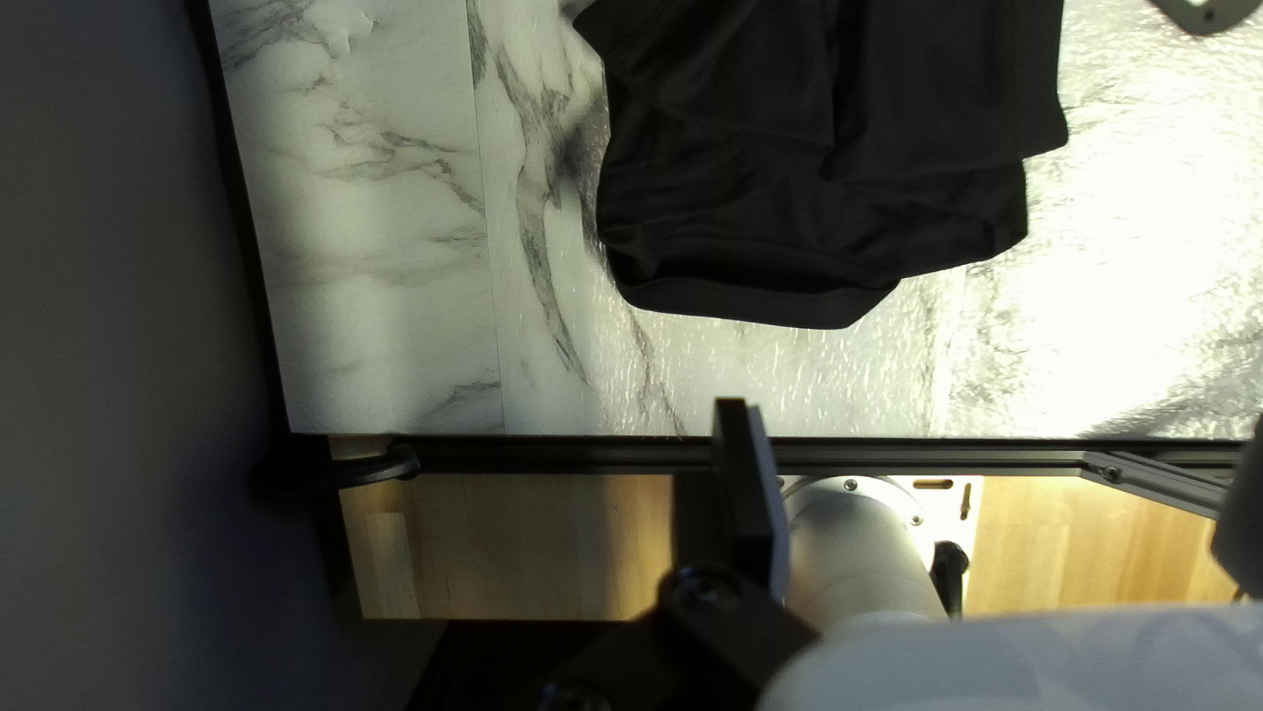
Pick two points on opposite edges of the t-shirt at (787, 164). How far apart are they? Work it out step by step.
True span ≈ 24.8 cm
Opposite edges: (602, 164), (1021, 164)
Span in pixels = 1021 − 602 = 419 px
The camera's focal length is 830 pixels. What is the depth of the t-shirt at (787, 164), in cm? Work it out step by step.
Distance = focal length × true span ÷ span in pixels = 830 × 24.8 ÷ 419 = 49.1 cm
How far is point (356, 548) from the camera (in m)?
0.657
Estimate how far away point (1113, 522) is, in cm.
60.0
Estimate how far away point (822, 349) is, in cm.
56.0
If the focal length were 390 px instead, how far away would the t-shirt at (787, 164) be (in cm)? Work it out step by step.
Distance = focal length × true span ÷ span in pixels = 390 × 24.8 ÷ 419 = 23.1 cm
